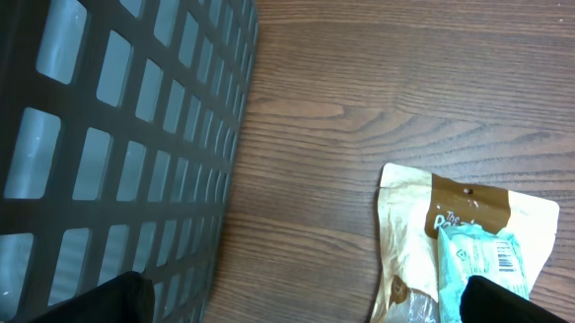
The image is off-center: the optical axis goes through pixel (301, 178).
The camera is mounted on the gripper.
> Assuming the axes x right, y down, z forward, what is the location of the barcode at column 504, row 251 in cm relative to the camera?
(16.2, 5.9, 25.3)
